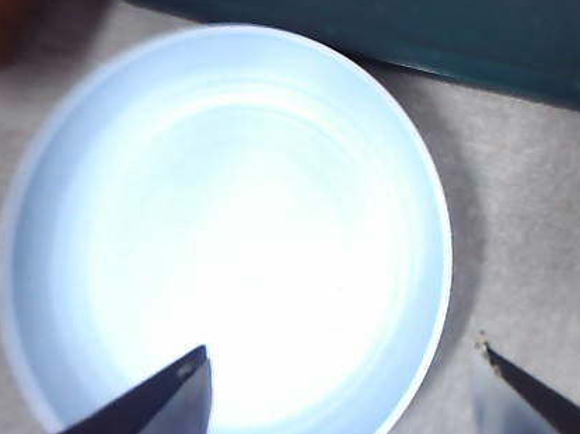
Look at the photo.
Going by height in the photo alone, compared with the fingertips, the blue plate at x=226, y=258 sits higher.
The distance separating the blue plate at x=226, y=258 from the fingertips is 0.157 meters.
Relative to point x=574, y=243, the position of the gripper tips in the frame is lower.
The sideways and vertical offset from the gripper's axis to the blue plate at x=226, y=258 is 0.051 meters to the left and 0.037 meters down.
